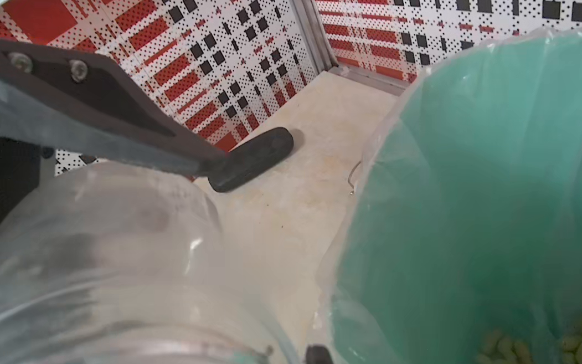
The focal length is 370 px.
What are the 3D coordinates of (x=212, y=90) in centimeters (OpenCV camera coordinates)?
(-15.4, -16.9, 72.5)

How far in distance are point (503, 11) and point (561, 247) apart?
0.315 meters

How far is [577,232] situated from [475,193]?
0.076 meters

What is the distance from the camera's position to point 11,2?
495 mm

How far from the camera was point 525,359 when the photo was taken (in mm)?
313

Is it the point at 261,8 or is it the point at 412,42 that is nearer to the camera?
the point at 412,42

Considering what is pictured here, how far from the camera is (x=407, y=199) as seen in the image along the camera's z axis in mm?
223

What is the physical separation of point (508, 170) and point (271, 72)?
1.934ft

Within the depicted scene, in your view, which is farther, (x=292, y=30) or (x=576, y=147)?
(x=292, y=30)

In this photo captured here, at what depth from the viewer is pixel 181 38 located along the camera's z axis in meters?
0.650

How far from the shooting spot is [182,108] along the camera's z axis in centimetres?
70.5

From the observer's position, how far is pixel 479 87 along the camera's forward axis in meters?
0.240

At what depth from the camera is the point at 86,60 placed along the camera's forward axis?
0.126m

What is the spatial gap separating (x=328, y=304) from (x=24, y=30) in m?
0.597

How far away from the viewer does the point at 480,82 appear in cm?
23.8

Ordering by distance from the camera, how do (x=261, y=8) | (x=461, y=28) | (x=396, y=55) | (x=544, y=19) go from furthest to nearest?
(x=261, y=8)
(x=396, y=55)
(x=461, y=28)
(x=544, y=19)

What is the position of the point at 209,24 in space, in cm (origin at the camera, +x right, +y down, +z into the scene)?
(-15.0, -26.9, 66.8)

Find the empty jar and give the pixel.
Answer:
(69, 314)
